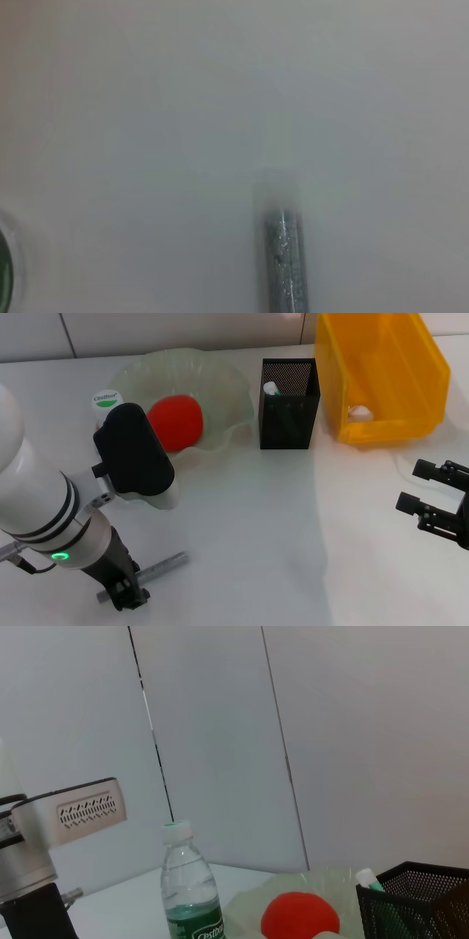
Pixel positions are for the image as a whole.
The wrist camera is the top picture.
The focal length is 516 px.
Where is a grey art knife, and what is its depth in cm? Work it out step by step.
Location: (286, 280)
Opposite edges: (267, 284), (306, 281)
Span in the image = √((306 − 267)² + (284 − 281)²) = 39 px
Physical span ≈ 1.5 cm
Distance = focal length × physical span / span in the image = 516 × 1.5 / 39 = 19.8 cm
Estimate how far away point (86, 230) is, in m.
0.207
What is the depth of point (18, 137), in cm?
21.5
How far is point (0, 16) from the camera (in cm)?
22.6
